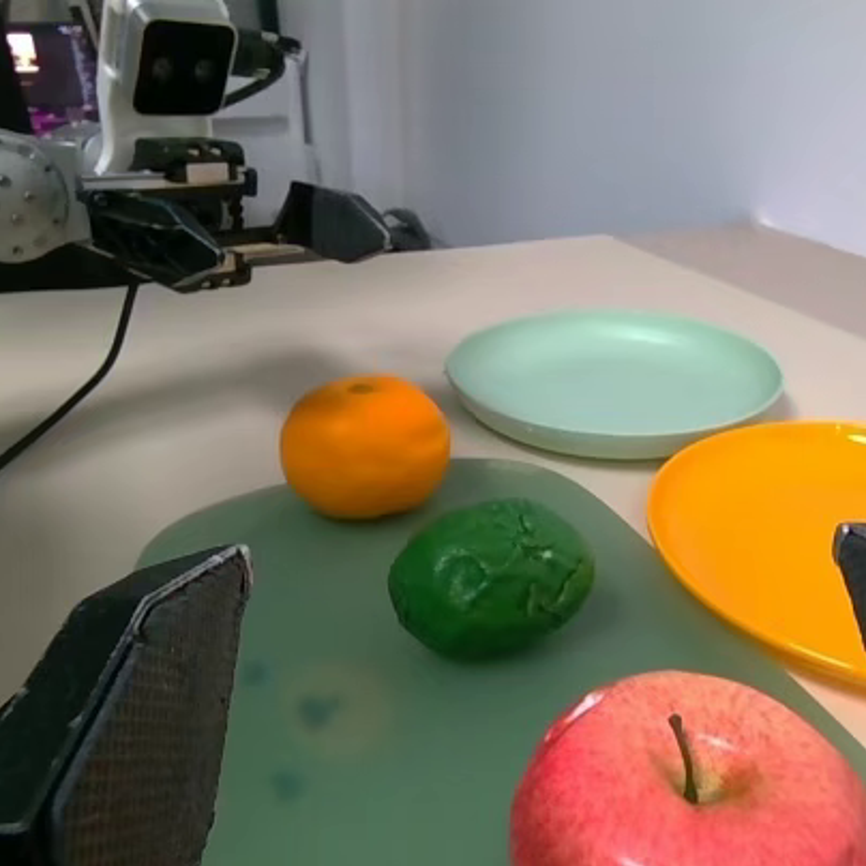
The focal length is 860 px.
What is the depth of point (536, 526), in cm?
28.5
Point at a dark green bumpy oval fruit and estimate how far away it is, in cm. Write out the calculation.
Location: (491, 577)
Edge pixels: (400, 622), (577, 534)
Size in pixels = √((577 - 400)² + (622 - 534)²) = 198 px
Real size ≈ 6.5 cm
Depth = focal length × real size / size in pixels = 860 × 6.5 / 198 = 28.2 cm
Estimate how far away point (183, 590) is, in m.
0.08
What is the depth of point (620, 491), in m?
0.41
